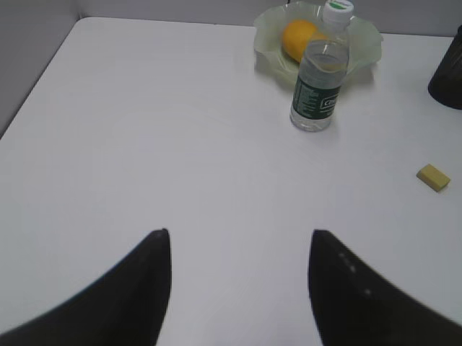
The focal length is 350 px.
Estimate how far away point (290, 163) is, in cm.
46.4
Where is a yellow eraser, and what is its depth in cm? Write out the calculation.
Position in the image: (429, 174)
Endpoints: (427, 185), (438, 170)
Apparent size = √((438 − 427)² + (185 − 170)²) = 19 px
True size ≈ 2.2 cm
Distance from the camera = focal length × true size / apparent size = 350 × 2.2 / 19 = 40.5 cm
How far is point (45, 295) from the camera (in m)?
0.340
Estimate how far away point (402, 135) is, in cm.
50.7
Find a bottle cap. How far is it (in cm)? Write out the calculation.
Position in the image: (337, 12)
Endpoints: (323, 13), (351, 13)
Apparent size = 351 − 323 = 28 px
True size ≈ 3.0 cm
Distance from the camera = focal length × true size / apparent size = 350 × 3.0 / 28 = 37.5 cm
